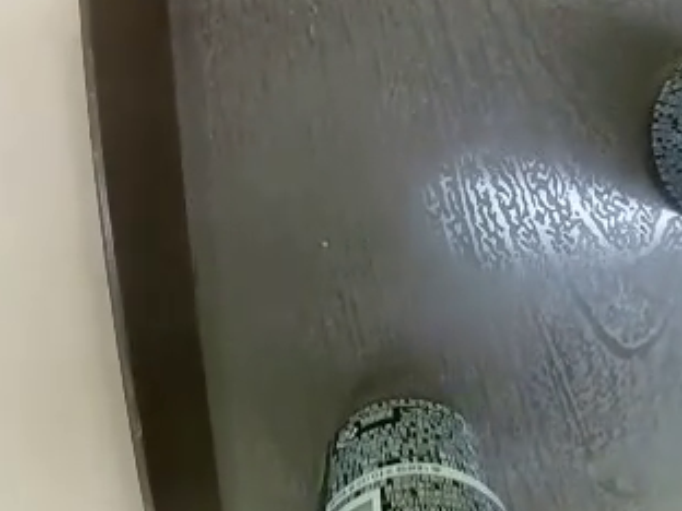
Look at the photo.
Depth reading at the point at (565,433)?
About 0.242 meters

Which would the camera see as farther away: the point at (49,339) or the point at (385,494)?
The point at (49,339)

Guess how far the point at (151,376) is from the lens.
About 0.221 meters

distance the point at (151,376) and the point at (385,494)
About 0.085 meters

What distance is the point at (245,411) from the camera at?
About 0.241 meters

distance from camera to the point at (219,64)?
About 0.223 meters

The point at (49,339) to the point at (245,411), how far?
About 0.068 meters

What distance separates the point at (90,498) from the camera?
About 0.249 meters

